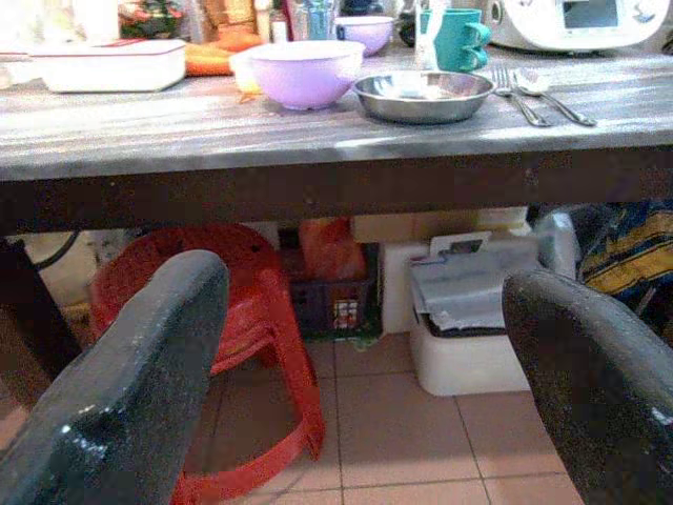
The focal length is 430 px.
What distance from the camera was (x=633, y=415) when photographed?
0.061 metres

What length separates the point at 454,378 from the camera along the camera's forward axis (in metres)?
1.002

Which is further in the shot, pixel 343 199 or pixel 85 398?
pixel 343 199

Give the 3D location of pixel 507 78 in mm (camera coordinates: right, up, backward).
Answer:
(247, 261, -627)

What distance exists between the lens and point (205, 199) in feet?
1.417

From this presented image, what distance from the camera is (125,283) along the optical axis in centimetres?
66.6

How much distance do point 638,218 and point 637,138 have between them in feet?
1.976

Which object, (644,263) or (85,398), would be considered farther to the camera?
(644,263)

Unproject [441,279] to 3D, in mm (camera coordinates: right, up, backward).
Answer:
(225, -56, -954)

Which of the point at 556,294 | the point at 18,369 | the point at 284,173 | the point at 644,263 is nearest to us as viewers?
the point at 556,294

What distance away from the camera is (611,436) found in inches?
2.58

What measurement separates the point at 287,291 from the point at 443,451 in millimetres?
505

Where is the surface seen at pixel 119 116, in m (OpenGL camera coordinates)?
(-0.273, 0.170, -0.521)

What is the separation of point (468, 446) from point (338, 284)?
0.477m

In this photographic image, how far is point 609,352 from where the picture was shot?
0.067 metres

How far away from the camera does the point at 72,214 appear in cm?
43.6

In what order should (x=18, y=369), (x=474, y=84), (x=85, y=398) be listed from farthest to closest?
(x=18, y=369) > (x=474, y=84) > (x=85, y=398)

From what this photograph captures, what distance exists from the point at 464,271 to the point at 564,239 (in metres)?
0.276

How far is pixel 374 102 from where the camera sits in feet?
1.445

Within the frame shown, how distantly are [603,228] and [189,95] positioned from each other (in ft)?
3.088

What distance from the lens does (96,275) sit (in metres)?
0.694

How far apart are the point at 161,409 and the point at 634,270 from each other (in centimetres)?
106.3

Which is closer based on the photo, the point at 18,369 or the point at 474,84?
the point at 474,84
